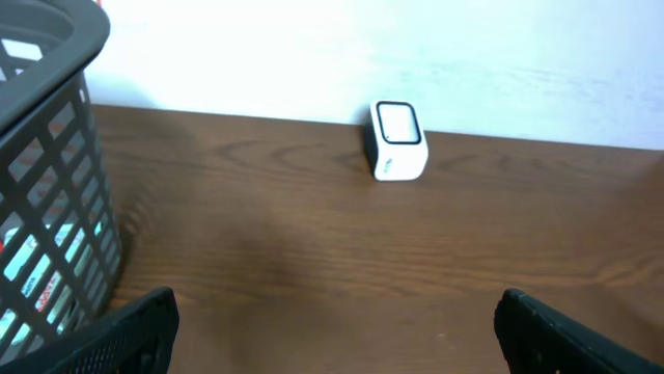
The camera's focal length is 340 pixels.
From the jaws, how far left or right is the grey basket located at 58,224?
Estimate: 0.181 m left.
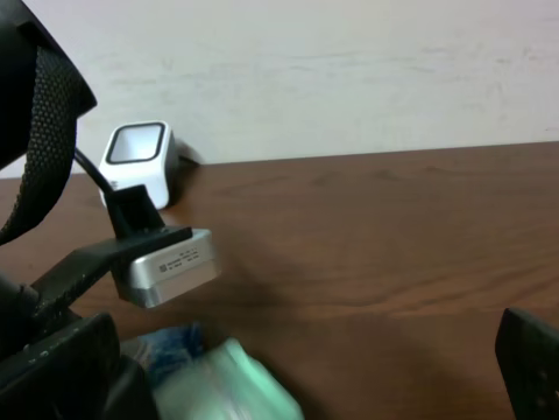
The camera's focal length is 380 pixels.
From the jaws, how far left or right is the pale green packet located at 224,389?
Estimate: 0.050 m left.
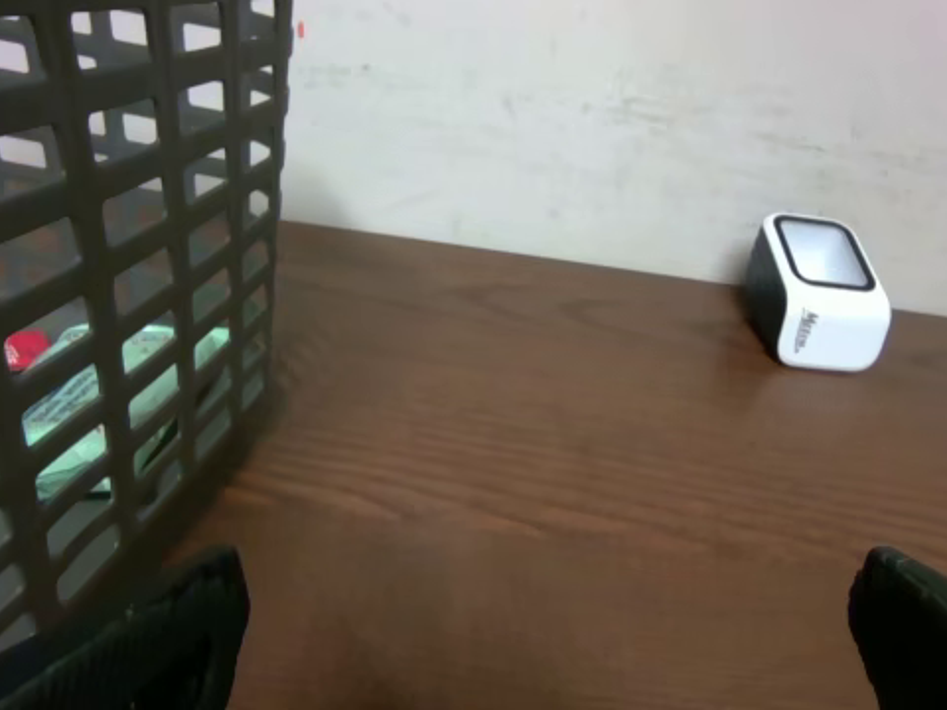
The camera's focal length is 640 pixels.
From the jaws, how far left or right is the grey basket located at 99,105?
Estimate: 0.100 m left.
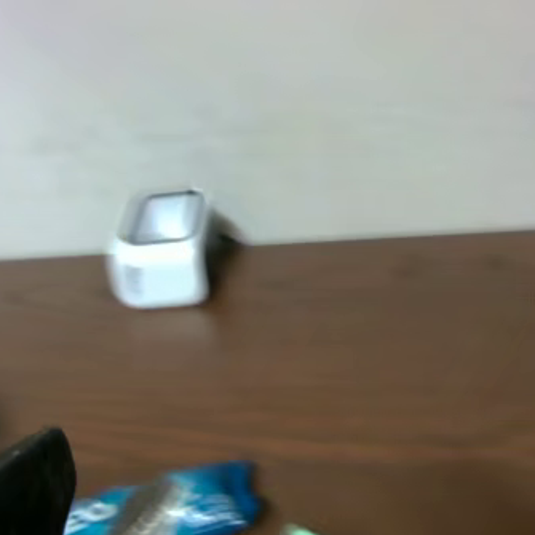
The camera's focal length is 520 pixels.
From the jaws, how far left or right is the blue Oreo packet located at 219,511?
Estimate: 0.057 m left.
